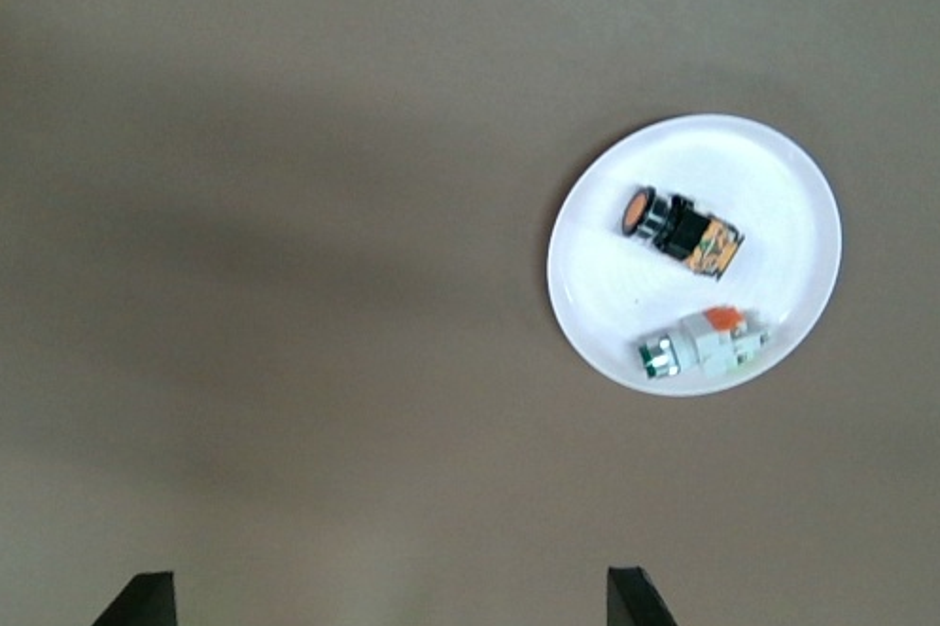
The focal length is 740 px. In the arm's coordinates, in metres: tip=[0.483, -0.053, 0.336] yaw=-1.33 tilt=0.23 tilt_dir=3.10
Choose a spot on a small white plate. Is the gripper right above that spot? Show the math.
Small white plate: pixel (617, 290)
Spot straight below the gripper: (450, 235)
Gap right in the picture ~ 0.112 m
Gap up in the picture ~ -0.035 m
Picture right, in the arm's axes = (cos(yaw), sin(yaw)) = (cos(-1.33), sin(-1.33)) = (0.238, -0.971)
Picture up, in the arm's axes = (-sin(yaw), cos(yaw)) = (0.971, 0.238)
Move = gap right * picture right + gap up * picture up = 0.112 * (0.238, -0.971) + (-0.035) * (0.971, 0.238) = (-0.007, -0.117) m
Goal = tip + move = (0.483, -0.053) + (-0.007, -0.117) = (0.476, -0.170) m
Distance to move = sqrt((-0.007)**2 + (-0.117)**2) = 0.117 m
Lined up (within 0.02 m)? 0.117 >= 0.02, so no
